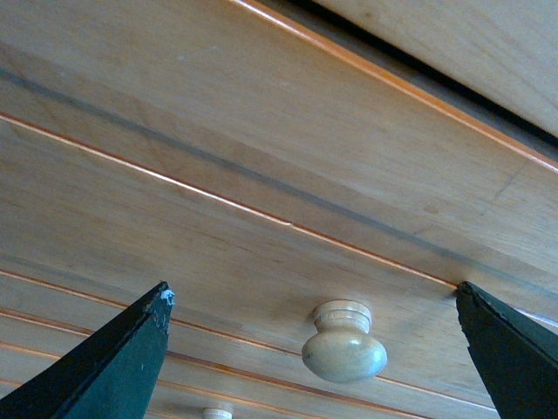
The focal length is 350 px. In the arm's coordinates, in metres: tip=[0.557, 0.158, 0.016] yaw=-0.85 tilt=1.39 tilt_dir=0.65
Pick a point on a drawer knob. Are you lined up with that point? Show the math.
Drawer knob: pixel (344, 352)
Spot straight below the gripper: (306, 291)
Error right in the picture ≈ 0.014 m
Error up in the picture ≈ -0.013 m
Picture right, in the arm's axes = (cos(yaw), sin(yaw)) = (cos(-0.85), sin(-0.85)) = (0.660, -0.751)
Picture up, in the arm's axes = (-sin(yaw), cos(yaw)) = (0.751, 0.660)
Move = error right × picture right + error up × picture up = 0.014 × (0.660, -0.751) + (-0.013) × (0.751, 0.660) = (-0.001, -0.019) m
Target = tip + move = (0.557, 0.158) + (-0.001, -0.019) = (0.556, 0.139) m
Length of the move = √((-0.001)² + (-0.019)²) = 0.019 m
Lined up (within 0.02 m)? 0.019 < 0.02, so yes
